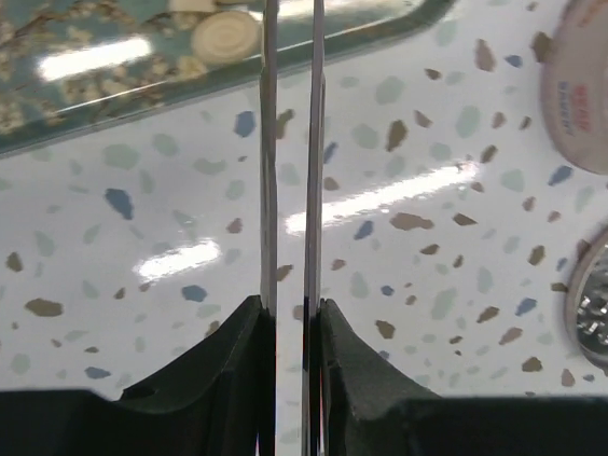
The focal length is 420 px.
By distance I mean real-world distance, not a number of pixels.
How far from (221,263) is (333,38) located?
0.504ft

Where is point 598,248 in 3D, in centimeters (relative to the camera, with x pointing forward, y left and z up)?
(31.0, -22.4, -1.6)

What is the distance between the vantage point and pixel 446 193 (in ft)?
0.934

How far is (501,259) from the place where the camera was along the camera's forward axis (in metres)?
0.305

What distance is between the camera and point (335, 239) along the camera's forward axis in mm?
282

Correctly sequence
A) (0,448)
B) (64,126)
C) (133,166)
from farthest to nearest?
1. (133,166)
2. (64,126)
3. (0,448)

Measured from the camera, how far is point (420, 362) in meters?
0.320

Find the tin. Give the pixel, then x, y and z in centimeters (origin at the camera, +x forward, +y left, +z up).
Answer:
(604, 81), at (22.7, -16.6, 8.1)

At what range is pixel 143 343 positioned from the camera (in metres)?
0.282

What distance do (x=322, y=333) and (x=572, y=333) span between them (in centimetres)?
31.3

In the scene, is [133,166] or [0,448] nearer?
[0,448]

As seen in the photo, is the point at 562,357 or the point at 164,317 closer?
the point at 164,317

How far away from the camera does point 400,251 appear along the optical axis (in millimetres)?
291

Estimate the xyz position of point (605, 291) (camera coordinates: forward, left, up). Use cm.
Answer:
(32.6, -24.1, -5.1)

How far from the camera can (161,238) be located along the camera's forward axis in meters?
0.265

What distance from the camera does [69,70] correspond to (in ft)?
0.746

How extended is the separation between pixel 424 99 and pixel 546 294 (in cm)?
18.3

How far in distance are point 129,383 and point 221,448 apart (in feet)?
0.803
